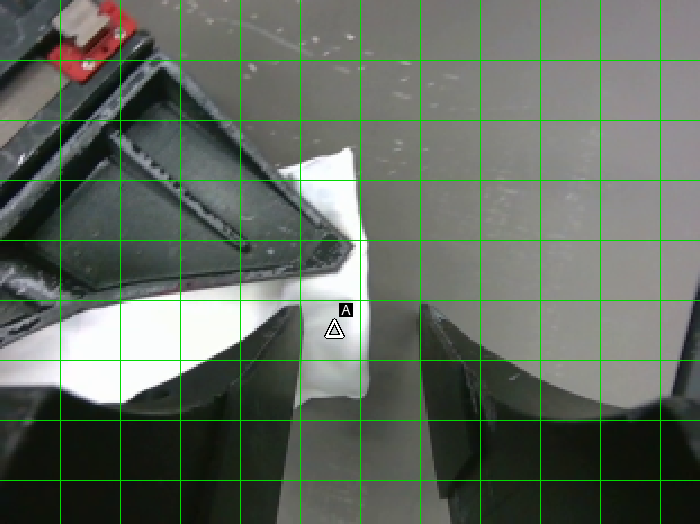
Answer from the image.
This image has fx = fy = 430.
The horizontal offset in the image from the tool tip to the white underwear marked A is 0.009 meters left.
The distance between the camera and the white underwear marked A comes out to 0.152 meters.
